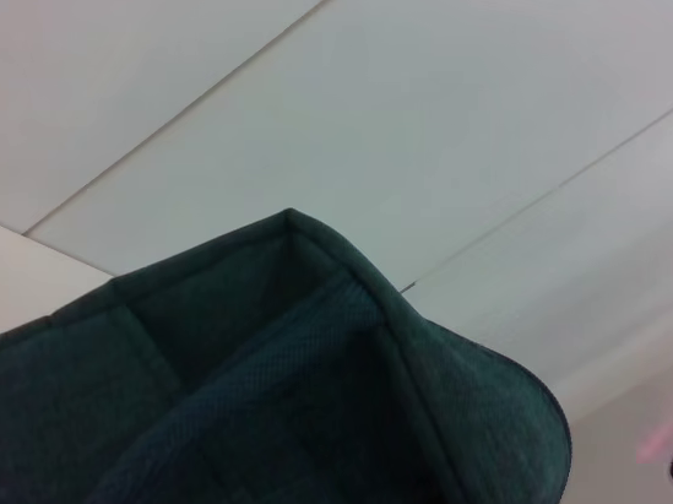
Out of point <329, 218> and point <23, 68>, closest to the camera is point <23, 68>.
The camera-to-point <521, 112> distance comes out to 0.587 meters.
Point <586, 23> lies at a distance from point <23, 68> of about 0.375 meters.
